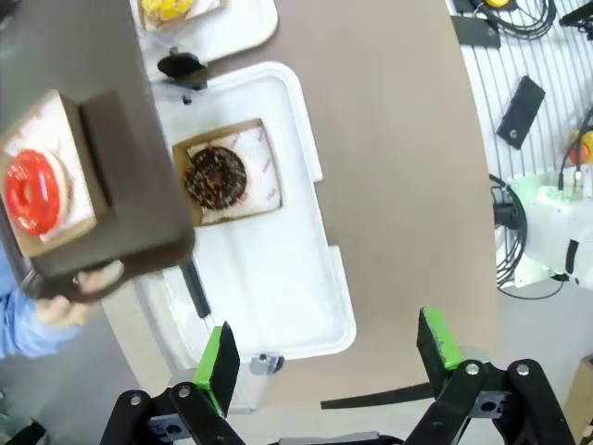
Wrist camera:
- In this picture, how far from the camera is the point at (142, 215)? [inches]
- About 11.4 inches.
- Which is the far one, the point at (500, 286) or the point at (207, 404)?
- The point at (500, 286).
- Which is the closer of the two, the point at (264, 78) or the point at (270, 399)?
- The point at (264, 78).
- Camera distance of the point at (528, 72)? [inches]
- About 20.7 inches.
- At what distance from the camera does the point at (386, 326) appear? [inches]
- About 21.0 inches.
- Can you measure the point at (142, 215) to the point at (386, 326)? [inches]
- About 16.7 inches.
